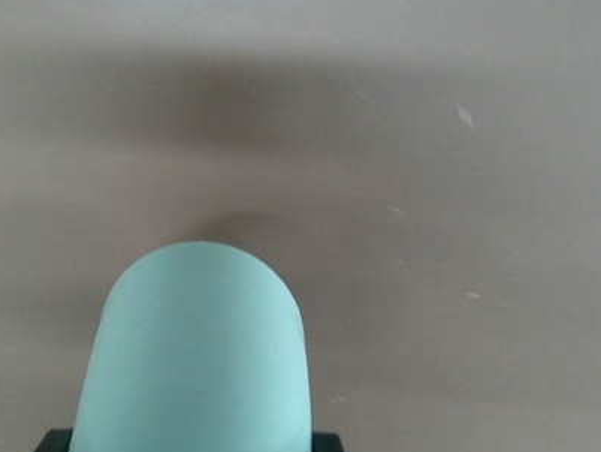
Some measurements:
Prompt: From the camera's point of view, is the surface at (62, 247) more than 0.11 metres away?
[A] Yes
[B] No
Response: [A] Yes

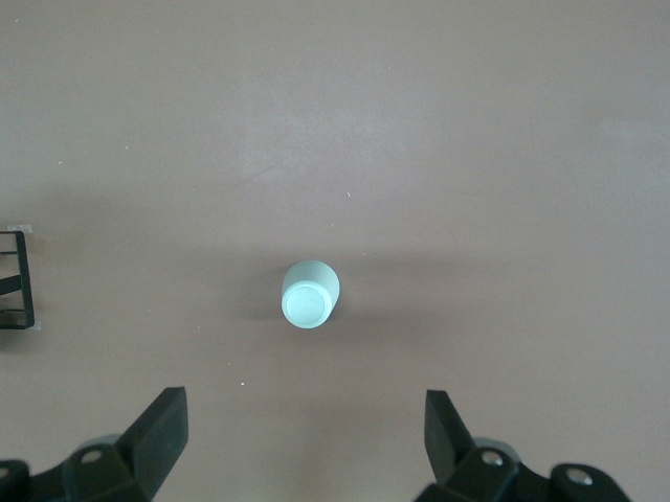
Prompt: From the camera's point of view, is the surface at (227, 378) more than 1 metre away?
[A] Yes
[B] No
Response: [B] No

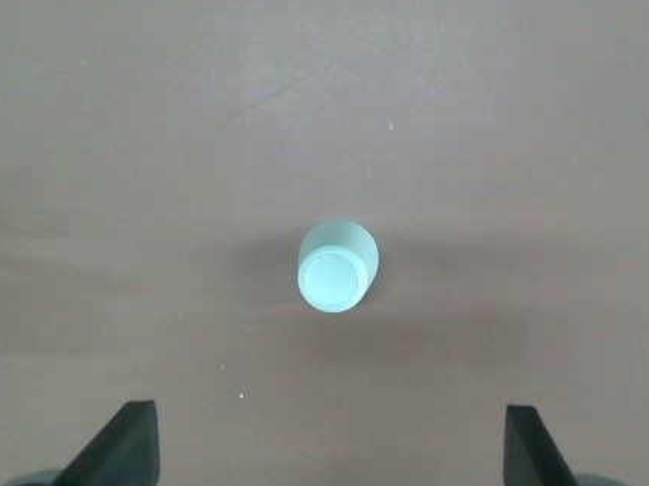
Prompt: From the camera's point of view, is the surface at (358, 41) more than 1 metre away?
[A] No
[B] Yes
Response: [A] No

